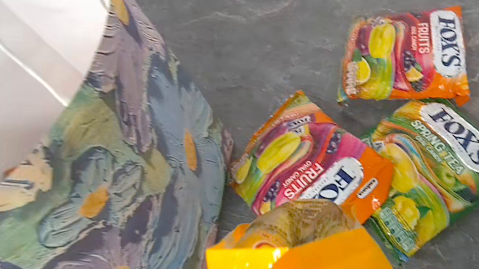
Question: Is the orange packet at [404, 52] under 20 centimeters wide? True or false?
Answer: True

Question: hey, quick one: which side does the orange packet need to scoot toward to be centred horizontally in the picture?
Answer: left

